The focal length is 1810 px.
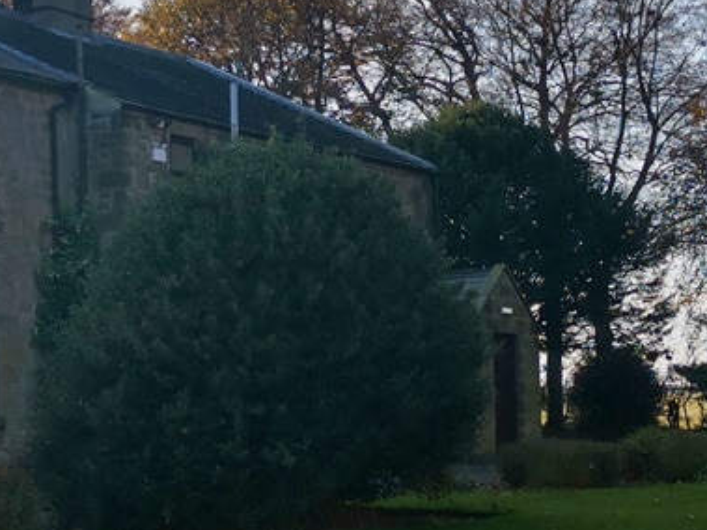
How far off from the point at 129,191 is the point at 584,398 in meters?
16.2

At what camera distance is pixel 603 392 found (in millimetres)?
42787

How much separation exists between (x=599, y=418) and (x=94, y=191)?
16424 mm

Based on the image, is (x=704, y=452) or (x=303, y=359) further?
(x=704, y=452)

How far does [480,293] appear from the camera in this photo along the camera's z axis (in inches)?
1380

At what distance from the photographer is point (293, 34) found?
161ft

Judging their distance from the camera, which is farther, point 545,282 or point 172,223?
point 545,282

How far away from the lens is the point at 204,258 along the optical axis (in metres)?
19.3

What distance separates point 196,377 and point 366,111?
3198cm

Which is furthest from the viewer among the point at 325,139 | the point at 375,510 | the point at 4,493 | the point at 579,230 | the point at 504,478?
the point at 579,230

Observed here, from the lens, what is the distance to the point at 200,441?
61.9 ft

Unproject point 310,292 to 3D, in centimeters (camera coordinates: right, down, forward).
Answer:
(-45, 28, 1897)

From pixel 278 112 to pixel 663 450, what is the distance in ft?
36.1

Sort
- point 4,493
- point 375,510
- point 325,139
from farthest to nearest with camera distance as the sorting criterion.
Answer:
1. point 325,139
2. point 375,510
3. point 4,493

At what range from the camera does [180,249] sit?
19.5 m

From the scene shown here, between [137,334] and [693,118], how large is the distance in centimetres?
2496

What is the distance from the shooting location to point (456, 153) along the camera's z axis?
44.9 m

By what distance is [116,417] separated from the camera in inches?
755

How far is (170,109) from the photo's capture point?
32247mm

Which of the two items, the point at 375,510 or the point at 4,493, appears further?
the point at 375,510

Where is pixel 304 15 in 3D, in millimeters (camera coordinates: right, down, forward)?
(-1320, -6777, 49029)

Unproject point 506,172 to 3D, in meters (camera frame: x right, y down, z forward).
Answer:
(3.83, -2.32, 45.24)

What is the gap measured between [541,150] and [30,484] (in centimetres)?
2938
